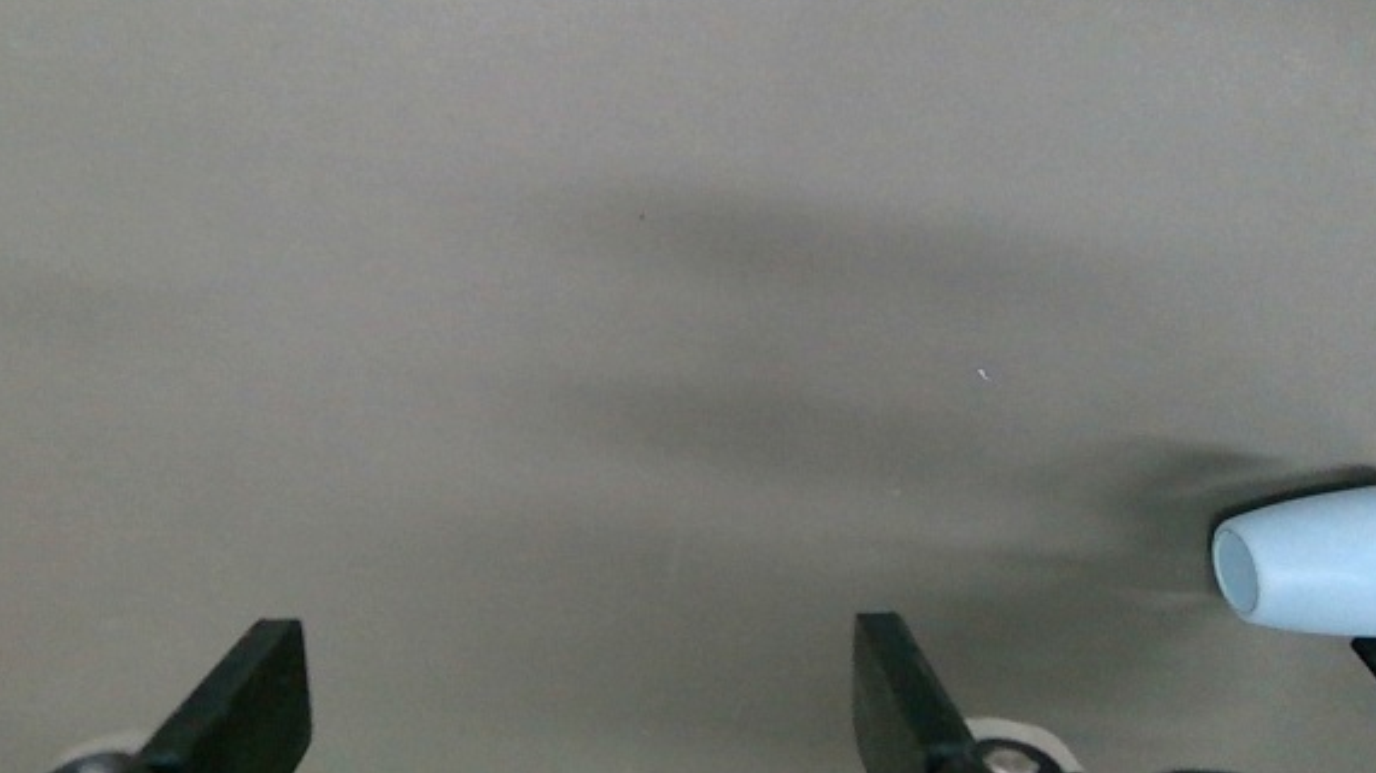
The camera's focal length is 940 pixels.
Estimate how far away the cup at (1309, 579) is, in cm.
47.0
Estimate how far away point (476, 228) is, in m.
0.438
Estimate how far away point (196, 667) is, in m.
0.518
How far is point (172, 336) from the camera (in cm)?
45.2
